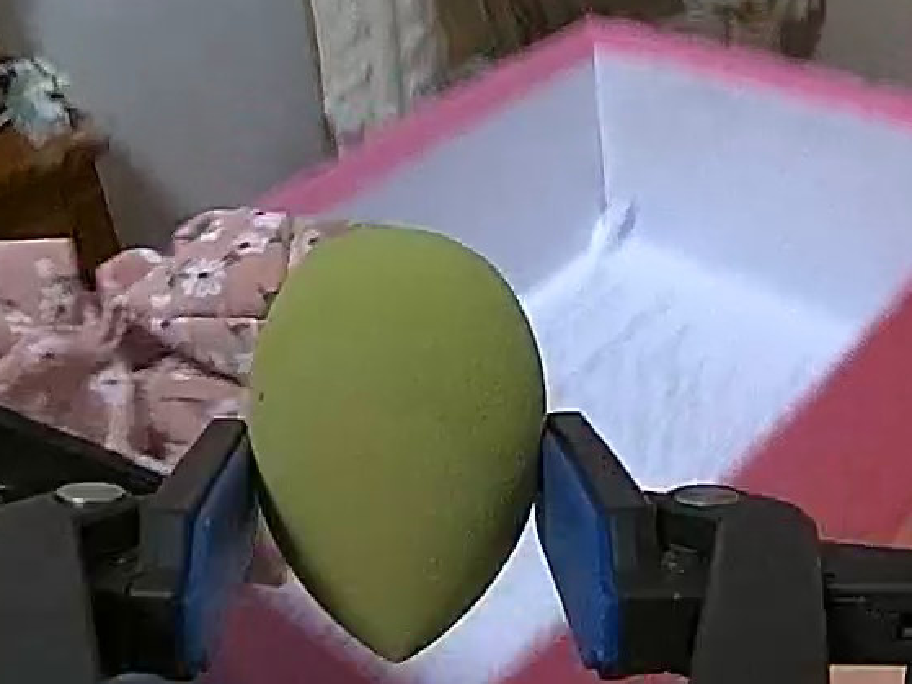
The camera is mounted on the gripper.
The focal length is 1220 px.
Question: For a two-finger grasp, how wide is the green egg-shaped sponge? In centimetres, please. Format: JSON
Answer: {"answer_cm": 3.3}

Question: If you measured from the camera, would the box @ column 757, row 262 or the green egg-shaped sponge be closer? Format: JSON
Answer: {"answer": "green egg-shaped sponge"}

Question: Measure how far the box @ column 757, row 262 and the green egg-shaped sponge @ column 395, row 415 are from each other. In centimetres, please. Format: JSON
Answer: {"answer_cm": 38.1}

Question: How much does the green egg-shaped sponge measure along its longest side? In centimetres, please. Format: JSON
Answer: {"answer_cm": 4.9}

